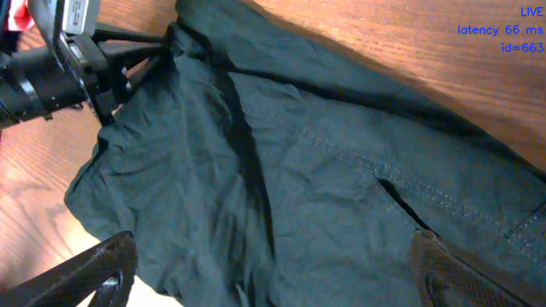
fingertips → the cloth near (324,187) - 164 mm
